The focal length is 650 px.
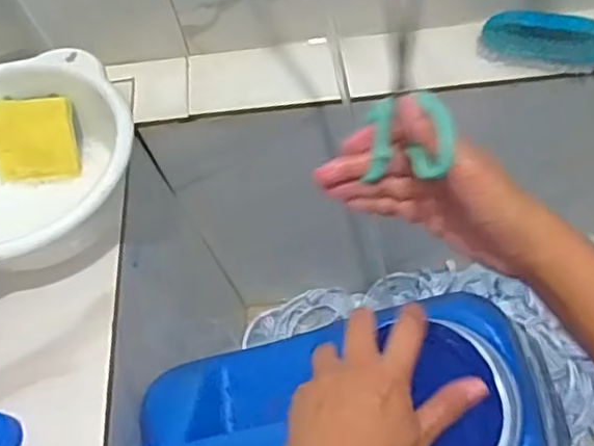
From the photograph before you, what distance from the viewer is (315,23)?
0.68 meters

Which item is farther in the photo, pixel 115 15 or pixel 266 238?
pixel 266 238

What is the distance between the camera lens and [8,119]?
2.011ft

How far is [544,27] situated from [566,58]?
37 mm

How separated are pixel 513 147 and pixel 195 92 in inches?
18.10

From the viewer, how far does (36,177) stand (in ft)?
2.03

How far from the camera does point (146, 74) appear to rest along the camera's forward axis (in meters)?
0.71

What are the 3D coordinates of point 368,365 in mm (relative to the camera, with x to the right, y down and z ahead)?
(44, 87, 395)

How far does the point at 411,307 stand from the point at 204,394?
201 mm

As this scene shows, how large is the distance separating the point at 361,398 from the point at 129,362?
272 mm

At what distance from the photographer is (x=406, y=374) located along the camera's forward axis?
1.276ft

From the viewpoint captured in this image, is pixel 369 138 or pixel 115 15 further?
pixel 115 15

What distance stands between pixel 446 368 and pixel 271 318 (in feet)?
1.79

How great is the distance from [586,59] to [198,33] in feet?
1.29

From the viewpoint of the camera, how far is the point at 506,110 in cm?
88.5

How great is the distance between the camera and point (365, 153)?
1.357 ft

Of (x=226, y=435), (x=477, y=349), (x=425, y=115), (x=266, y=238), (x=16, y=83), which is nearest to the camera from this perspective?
(x=425, y=115)

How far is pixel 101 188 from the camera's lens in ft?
1.76

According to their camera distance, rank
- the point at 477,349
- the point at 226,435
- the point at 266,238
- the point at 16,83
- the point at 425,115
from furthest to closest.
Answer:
the point at 266,238 → the point at 16,83 → the point at 226,435 → the point at 477,349 → the point at 425,115

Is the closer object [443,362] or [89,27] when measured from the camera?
[443,362]

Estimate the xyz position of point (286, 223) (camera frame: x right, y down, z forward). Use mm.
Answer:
(-15, 0, 972)

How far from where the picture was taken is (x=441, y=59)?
2.227 ft

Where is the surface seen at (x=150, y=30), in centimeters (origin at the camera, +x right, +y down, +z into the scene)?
(-15.2, -20.0, 69.8)
